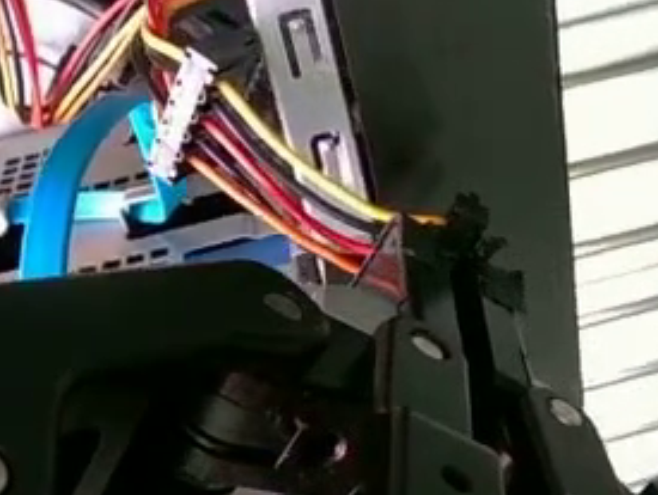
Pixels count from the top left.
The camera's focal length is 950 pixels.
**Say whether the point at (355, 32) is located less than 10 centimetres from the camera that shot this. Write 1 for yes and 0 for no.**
0

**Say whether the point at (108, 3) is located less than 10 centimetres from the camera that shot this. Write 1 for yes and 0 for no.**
0

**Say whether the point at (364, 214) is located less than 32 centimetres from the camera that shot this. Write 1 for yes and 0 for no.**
1

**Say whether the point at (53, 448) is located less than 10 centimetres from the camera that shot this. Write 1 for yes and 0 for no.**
1

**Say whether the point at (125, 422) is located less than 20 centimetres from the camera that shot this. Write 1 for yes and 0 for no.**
1

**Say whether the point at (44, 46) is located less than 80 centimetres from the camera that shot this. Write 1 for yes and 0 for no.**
1

